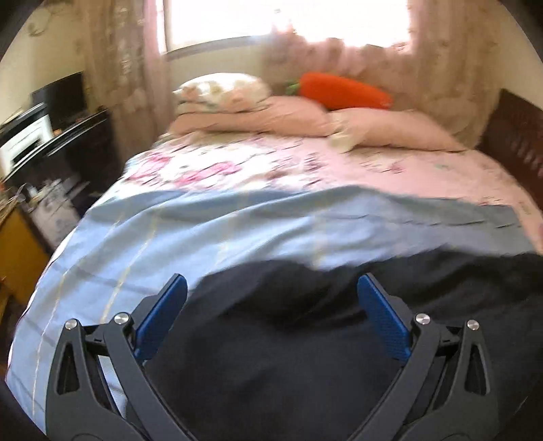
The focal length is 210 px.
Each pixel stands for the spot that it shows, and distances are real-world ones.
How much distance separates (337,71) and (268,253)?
99.8cm

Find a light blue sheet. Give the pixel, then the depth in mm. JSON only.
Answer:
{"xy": [204, 231], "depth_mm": 335}

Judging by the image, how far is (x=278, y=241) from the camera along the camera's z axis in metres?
0.322

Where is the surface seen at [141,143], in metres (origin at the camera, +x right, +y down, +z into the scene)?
(-0.816, -0.454, 1.063)

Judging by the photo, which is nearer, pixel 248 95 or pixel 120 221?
pixel 120 221

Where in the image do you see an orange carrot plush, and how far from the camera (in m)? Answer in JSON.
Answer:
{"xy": [343, 90], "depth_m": 0.783}

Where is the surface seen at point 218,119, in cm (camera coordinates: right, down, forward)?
(-20.2, -36.3, 70.6)

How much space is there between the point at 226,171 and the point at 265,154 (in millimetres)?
141

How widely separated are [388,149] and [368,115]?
6.04 inches

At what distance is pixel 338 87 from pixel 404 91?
0.430 meters

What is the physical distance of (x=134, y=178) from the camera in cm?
51.2

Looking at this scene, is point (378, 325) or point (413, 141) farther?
point (413, 141)

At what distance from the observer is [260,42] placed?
77.4cm

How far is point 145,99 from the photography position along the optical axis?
887mm

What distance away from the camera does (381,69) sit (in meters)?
0.767

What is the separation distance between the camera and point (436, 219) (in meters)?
0.362

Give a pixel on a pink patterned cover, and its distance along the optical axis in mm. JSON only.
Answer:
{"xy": [305, 163], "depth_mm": 539}

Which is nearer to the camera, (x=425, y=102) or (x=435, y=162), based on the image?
(x=435, y=162)

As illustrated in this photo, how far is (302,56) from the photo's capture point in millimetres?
786

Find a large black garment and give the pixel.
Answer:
(288, 339)

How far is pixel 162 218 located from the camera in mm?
355
